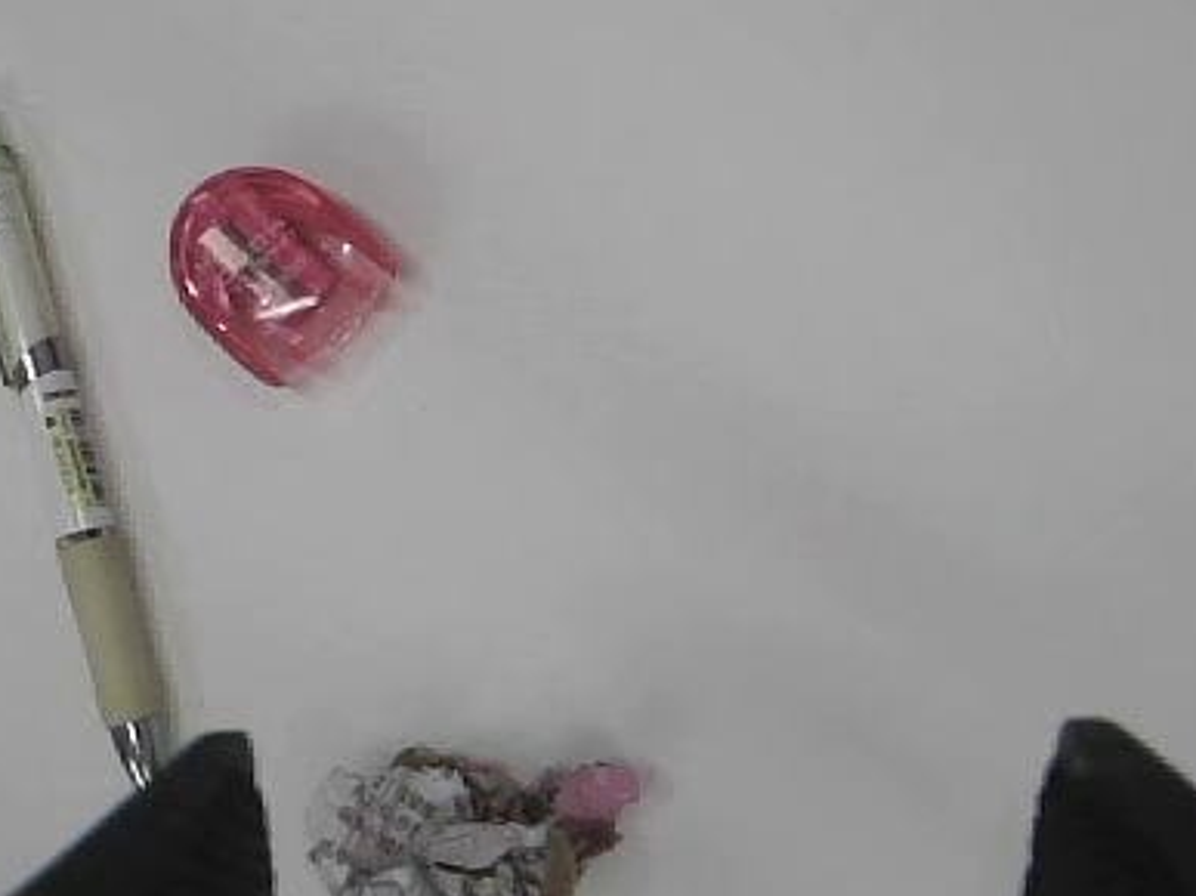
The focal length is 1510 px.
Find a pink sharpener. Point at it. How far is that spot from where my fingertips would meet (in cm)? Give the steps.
Where the fingertips would meet: pixel (640, 768), depth ≈ 12.1 cm
Pink sharpener: pixel (282, 270), depth ≈ 30.5 cm
Forward = object depth − fingertip depth = 30.5 − 12.1 = 18.4 cm
Right of the fingertips ≈ -7.4 cm
Down from the fingertips ≈ -6.2 cm
Total distance = √(forward² + right² + down²) = √(18.4² + (-7.4)² + (-6.2)²) = 20.8 cm
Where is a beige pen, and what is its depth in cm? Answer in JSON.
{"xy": [1, 230], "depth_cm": 31.5}
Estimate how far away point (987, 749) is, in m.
0.300
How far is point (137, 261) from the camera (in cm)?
32.2
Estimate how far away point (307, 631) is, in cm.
31.2
